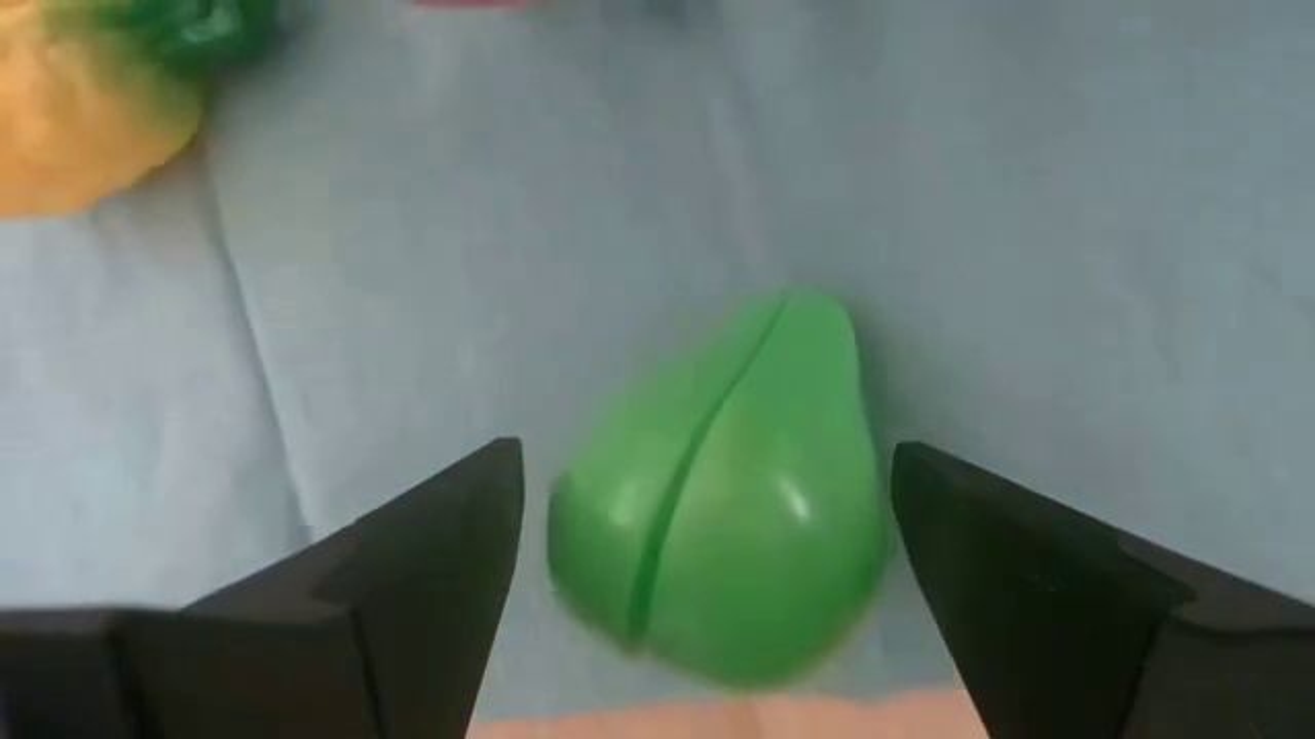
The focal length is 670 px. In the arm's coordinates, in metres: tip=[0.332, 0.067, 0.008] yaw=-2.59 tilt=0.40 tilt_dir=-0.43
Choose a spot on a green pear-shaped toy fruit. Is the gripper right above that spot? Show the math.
Green pear-shaped toy fruit: pixel (720, 520)
Where the gripper would land: (719, 479)
Gap right in the picture ~ 0.003 m
Gap up in the picture ~ -0.002 m
Picture right, in the arm's axes = (cos(yaw), sin(yaw)) = (cos(-2.59), sin(-2.59)) = (-0.852, -0.524)
Picture up, in the arm's axes = (-sin(yaw), cos(yaw)) = (0.524, -0.852)
Move = gap right * picture right + gap up * picture up = 0.003 * (-0.852, -0.524) + (-0.002) * (0.524, -0.852) = (-0.004, 0.000) m
Target = tip + move = (0.332, 0.067) + (-0.004, 0.000) = (0.328, 0.067) m
Distance to move = sqrt((-0.004)**2 + 0.000**2) = 0.004 m
Lined up (within 0.02 m)? 0.004 < 0.02, so yes
